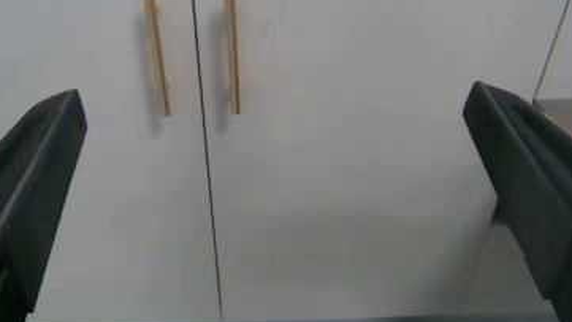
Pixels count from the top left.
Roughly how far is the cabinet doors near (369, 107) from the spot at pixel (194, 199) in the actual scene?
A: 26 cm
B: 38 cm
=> A
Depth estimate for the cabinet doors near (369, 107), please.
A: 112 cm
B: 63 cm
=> B
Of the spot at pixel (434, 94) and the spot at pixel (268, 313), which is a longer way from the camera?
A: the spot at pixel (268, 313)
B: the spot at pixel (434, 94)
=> A
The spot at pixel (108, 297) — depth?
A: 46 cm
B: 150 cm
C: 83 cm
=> C
